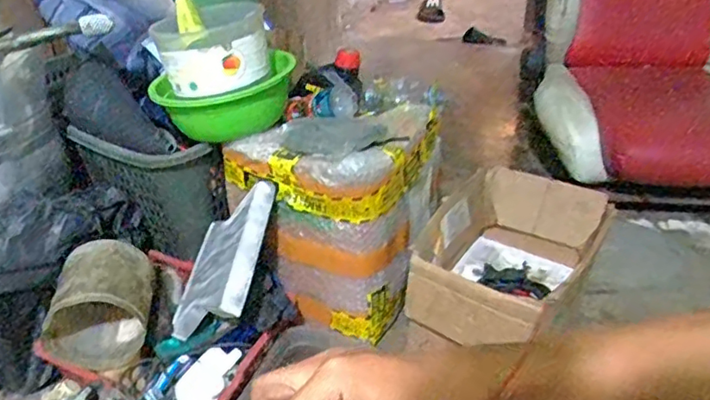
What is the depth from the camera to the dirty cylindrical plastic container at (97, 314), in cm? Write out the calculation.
Edge pixels: (123, 241), (83, 369)
True size across the line of sight ≈ 20.4 cm
Size in the image = sqrt((123 - 83)^2 + (369 - 241)^2) = 134 px
Focal length ≈ 580 px
Depth = focal length * true size / size in the image = 580 * 20.4 / 134 = 88.3 cm
